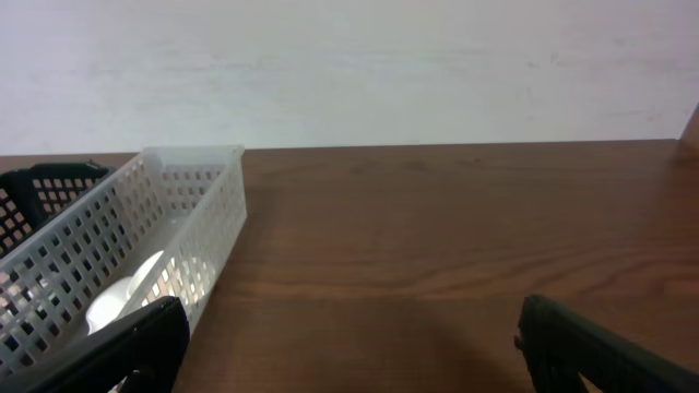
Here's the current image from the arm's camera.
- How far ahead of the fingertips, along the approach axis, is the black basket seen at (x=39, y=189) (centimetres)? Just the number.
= 27.8
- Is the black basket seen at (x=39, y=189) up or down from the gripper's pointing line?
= down
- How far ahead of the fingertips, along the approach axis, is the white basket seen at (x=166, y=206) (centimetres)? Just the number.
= 31.1
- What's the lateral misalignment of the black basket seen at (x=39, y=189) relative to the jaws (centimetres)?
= left 33.8
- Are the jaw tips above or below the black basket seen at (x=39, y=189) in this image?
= below
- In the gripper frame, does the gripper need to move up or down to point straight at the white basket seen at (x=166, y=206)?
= down
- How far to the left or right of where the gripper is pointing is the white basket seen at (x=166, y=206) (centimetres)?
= left 22.1
